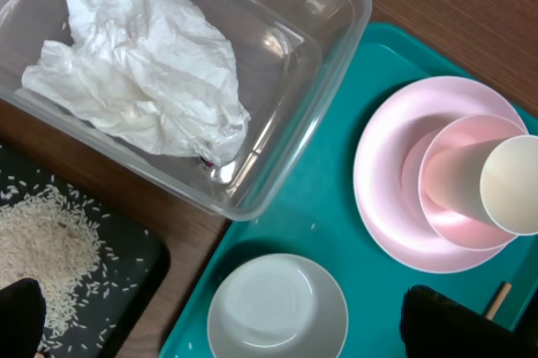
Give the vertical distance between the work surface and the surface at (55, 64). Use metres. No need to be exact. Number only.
0.04
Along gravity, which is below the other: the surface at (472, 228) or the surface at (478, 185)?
surface at (472, 228)
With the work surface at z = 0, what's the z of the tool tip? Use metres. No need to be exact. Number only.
0.26
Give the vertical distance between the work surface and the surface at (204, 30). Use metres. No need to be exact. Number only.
0.04
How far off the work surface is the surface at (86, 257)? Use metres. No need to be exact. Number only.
0.00
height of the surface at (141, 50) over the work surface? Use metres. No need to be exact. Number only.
0.06
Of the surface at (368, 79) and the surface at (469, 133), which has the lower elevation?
surface at (368, 79)
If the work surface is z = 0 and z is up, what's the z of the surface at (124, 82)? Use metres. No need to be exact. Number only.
0.05
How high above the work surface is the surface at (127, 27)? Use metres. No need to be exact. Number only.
0.04
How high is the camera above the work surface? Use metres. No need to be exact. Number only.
0.35
